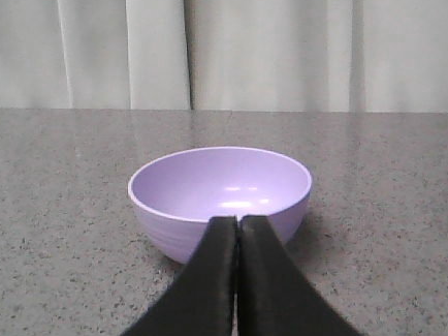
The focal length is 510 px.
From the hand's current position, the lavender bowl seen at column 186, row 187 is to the left.
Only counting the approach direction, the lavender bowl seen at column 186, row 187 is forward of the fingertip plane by 27.0 centimeters.
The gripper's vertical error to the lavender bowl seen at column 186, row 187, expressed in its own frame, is 12.6 centimeters down.
